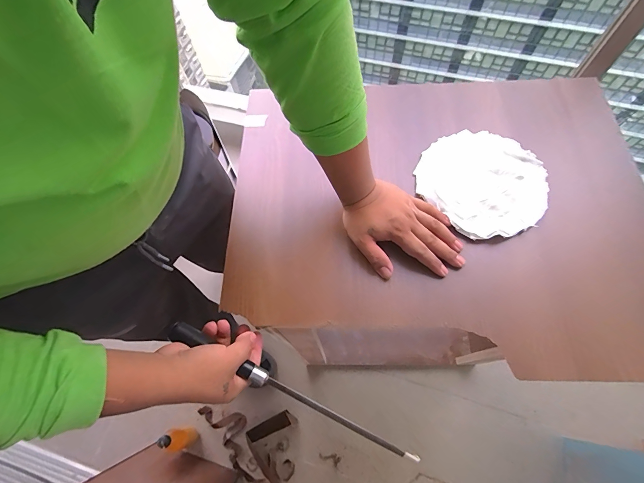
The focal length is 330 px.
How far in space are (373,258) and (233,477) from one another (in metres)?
0.823

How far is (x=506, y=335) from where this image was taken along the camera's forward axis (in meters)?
0.400

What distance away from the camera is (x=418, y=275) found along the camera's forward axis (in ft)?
1.477

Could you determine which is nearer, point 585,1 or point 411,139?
point 585,1

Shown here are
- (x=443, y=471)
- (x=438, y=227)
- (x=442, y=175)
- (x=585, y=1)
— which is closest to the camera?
(x=585, y=1)

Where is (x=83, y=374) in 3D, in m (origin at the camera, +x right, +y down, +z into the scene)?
(-0.199, 0.112, 0.277)

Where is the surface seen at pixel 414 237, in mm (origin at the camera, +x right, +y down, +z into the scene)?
(120, -5, 430)

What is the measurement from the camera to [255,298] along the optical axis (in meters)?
0.436

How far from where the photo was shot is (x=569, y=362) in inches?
15.04

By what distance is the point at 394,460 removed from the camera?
3.018ft

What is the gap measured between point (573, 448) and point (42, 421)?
119.2 cm

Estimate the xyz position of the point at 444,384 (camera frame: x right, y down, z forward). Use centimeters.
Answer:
(37.0, 43.2, 100.3)

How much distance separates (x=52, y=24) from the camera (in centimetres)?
14.7

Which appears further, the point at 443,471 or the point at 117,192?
the point at 443,471

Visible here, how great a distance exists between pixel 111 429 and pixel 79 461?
9.6 centimetres

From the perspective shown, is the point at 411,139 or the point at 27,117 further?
the point at 411,139

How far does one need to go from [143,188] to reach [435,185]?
0.382 meters

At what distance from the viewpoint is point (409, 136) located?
0.528 meters

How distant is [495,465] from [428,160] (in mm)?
916

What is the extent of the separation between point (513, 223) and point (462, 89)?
25.8cm

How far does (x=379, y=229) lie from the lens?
0.430 m

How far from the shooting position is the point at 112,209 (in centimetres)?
25.9

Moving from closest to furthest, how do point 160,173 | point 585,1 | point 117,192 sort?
point 585,1
point 117,192
point 160,173
